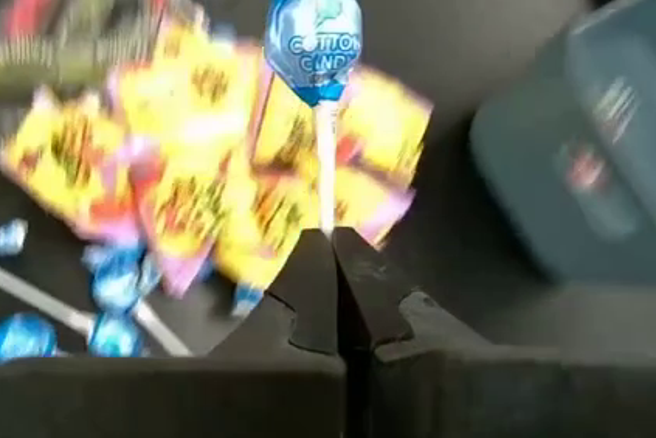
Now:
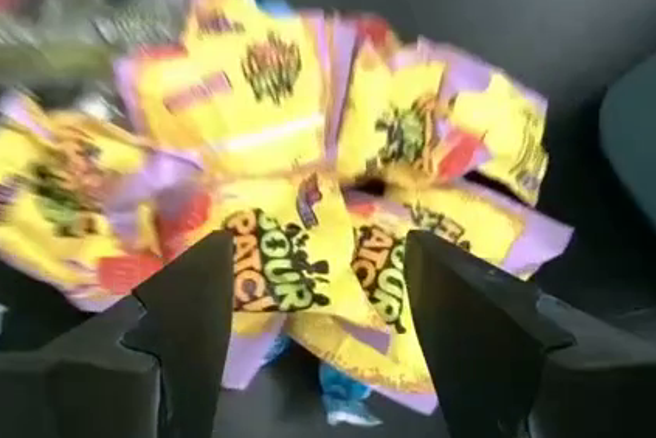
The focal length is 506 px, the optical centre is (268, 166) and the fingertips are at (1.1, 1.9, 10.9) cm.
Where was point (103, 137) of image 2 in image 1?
[97, 122]
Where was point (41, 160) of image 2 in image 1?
[57, 136]
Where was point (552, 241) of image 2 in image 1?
[403, 200]
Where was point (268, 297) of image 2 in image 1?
[191, 231]
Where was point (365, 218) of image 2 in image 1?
[269, 184]
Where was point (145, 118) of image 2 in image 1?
[124, 112]
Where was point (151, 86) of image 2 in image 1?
[129, 90]
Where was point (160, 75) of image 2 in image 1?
[136, 83]
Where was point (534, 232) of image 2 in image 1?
[393, 197]
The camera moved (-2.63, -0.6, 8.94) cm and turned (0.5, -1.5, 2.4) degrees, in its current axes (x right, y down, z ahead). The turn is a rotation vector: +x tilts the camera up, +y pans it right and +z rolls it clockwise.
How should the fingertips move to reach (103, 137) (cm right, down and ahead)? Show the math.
In image 1: (97, 122)
Lens distortion: small
With the camera's turn undone = (97, 122) rotated by (-0.5, 1.5, -2.4) degrees = (110, 134)
Disparity in x = 110 - 103 = 7 px, too small to triangulate
Estimated depth ≈ 15.7 cm
Right of the camera = (x - centre x) · depth / focal length = (103 - 268) · 15.7 / 506 = -5.1 cm
Down from the camera = (y - centre y) · depth / focal length = (137 - 166) · 15.7 / 506 = -0.9 cm
Offset = (right, down, depth) - fingertips = (-5.1, -0.9, 15.7) - (1.1, 1.9, 10.9) = (-6.2, -2.8, 4.8) cm
Is that point where the fingertips would close? no
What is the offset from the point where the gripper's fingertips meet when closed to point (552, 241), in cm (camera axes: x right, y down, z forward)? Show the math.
In image 1: (403, 200)
Lens distortion: small
With the camera's turn undone = (403, 200) rotated by (-0.5, 1.5, -2.4) degrees = (419, 199)
Disparity in x = 419 - 552 = -133 px
Pixels from centre = 419 - 268 = 151 px
Depth = (focal length · move right - pixels from centre · move ahead) / disparity = (506 · (-2.63) - 151 · 8.94) / (-133) = (-1330.78 - 1349.94) / (-133) = -2680.72 / (-133) = 20.2 cm
Right of the camera ≈ 11.5 cm
Down from the camera ≈ 3.0 cm
Offset = (right, down, depth) - fingertips = (11.5, 3.0, 20.2) - (1.1, 1.9, 10.9) = (10.4, 1.1, 9.3) cm
Is that point where the fingertips would close? no
